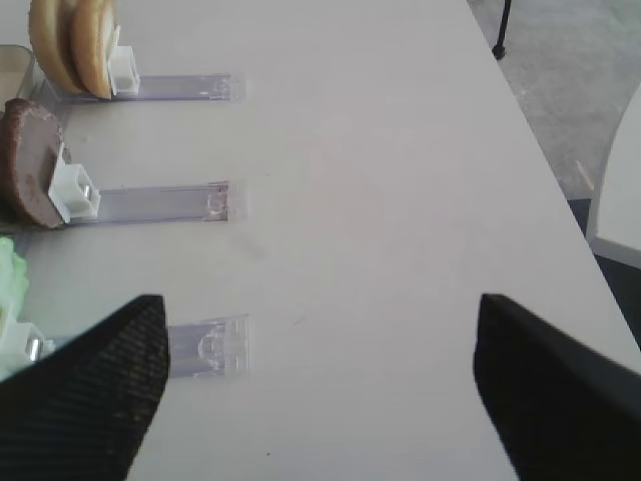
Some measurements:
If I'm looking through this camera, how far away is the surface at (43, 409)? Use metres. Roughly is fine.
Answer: ~0.07 metres.
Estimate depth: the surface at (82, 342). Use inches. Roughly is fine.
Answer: ~4 inches.
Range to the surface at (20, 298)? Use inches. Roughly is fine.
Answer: ~12 inches.
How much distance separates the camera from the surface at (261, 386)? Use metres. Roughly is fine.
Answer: ~0.32 metres.
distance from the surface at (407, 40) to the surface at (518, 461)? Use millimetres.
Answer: ~531 millimetres.
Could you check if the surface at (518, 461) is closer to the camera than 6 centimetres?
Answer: No.
